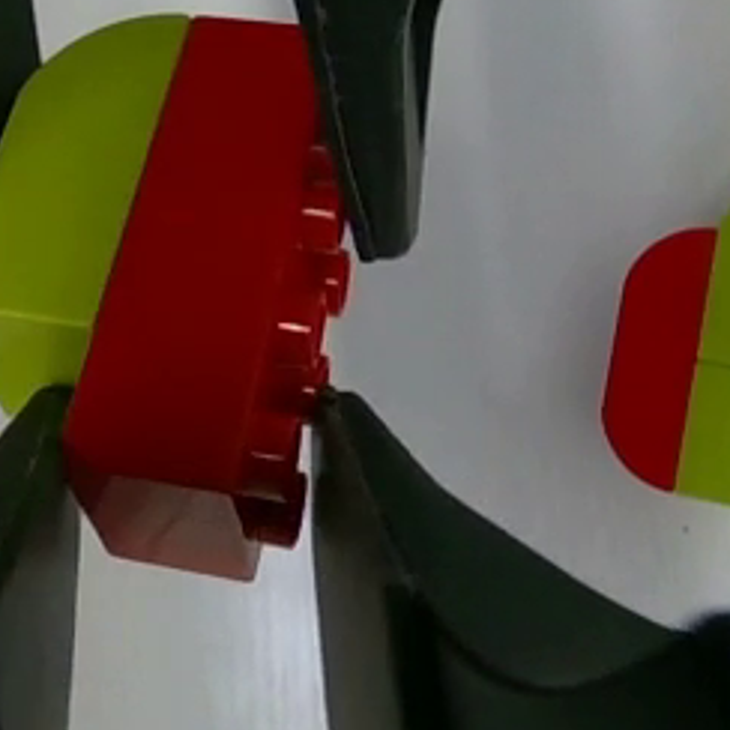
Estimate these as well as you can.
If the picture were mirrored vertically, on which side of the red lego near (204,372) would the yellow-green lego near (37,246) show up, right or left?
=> left
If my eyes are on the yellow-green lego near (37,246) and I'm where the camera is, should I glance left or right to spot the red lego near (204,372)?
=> right
